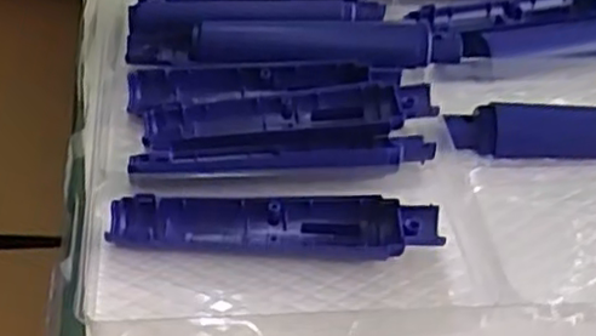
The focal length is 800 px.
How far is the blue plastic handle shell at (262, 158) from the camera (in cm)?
44.3
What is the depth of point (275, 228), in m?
0.40
